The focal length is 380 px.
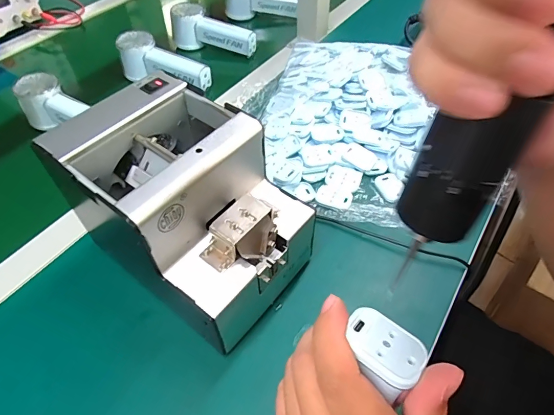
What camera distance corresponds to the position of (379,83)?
1.680ft

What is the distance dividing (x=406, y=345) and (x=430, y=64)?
0.411ft

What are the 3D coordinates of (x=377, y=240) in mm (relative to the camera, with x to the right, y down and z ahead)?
(103, 34, 390)

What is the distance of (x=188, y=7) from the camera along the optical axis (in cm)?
65.4

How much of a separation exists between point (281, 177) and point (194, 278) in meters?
0.20

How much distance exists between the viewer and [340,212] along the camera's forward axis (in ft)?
1.36

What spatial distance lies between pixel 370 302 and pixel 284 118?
0.839 ft

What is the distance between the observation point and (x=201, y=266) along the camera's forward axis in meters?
0.29

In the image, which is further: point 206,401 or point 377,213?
point 377,213

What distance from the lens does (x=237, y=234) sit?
27.7cm

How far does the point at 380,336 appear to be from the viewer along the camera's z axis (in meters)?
0.18

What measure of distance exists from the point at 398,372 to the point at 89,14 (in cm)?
92.9

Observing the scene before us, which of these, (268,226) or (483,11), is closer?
(483,11)

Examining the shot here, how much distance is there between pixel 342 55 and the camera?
547 mm

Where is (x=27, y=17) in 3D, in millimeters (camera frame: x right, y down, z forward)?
(-493, -376, 751)

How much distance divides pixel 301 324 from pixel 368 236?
0.380 ft

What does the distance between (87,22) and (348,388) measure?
3.033 feet

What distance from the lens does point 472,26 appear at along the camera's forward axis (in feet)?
0.37

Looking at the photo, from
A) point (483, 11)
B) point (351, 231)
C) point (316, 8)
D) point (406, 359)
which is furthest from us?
point (316, 8)

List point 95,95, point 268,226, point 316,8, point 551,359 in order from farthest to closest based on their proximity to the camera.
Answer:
point 95,95, point 316,8, point 551,359, point 268,226

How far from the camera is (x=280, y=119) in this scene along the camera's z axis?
19.33 inches

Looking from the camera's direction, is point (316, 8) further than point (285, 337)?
Yes

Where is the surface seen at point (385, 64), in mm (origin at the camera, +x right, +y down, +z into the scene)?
(151, -199, 528)
